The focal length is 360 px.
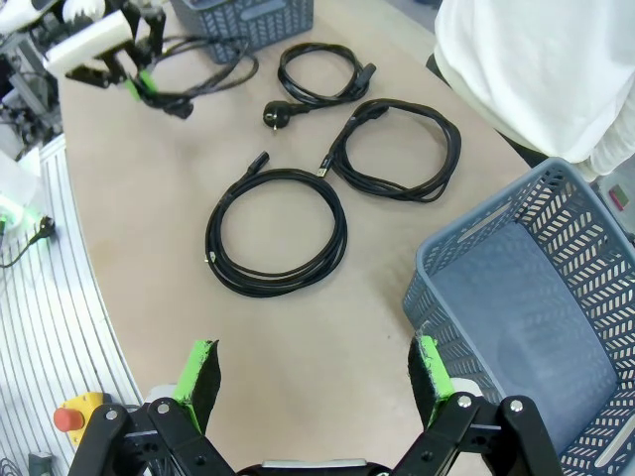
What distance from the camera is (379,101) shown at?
48.2cm

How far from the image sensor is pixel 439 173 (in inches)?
17.01

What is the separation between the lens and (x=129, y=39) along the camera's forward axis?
23.9cm

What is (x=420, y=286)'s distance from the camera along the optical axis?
11.61 inches

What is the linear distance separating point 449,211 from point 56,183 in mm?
772

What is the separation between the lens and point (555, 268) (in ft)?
1.282

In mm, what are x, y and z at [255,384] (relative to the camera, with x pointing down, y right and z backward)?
(147, -69, -358)

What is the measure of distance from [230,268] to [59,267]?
16.56 inches

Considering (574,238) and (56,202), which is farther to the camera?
(56,202)

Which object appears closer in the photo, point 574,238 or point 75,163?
point 574,238

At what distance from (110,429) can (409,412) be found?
33.1cm

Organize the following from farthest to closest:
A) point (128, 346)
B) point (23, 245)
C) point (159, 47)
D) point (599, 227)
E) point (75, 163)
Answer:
point (23, 245) → point (75, 163) → point (128, 346) → point (159, 47) → point (599, 227)

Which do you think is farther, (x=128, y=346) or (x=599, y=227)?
(x=128, y=346)

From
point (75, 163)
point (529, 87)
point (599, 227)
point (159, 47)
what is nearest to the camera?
point (599, 227)

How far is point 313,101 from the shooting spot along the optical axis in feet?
1.621

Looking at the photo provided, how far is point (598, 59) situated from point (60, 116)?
221.7 cm

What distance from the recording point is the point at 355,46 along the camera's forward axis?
0.571 metres

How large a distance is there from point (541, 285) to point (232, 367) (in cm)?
37.6

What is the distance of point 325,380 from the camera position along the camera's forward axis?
358mm

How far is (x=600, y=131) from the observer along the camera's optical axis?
1.253ft

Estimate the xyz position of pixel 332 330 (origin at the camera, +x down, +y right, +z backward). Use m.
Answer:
(0.092, 0.014, -0.379)

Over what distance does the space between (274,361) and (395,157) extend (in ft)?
0.983

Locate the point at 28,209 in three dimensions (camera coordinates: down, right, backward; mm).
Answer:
(-76, -624, -585)
